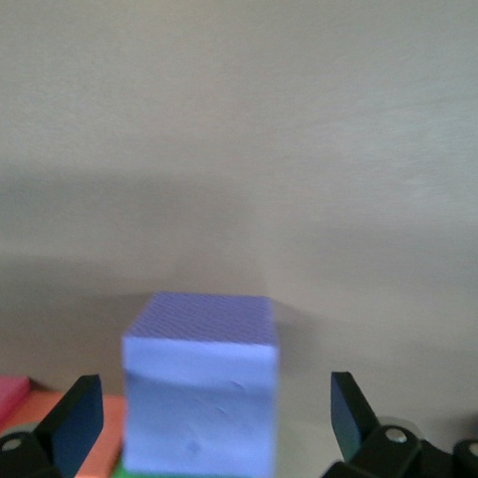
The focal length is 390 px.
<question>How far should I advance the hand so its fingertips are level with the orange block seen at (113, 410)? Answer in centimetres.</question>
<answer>Roughly 4.4 cm ahead of the tips.</answer>
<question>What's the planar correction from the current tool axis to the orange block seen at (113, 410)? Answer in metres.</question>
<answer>You'd move 0.059 m to the left and 0.040 m down.</answer>
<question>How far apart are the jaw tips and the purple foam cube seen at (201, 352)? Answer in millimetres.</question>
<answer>I estimate 21 mm.</answer>
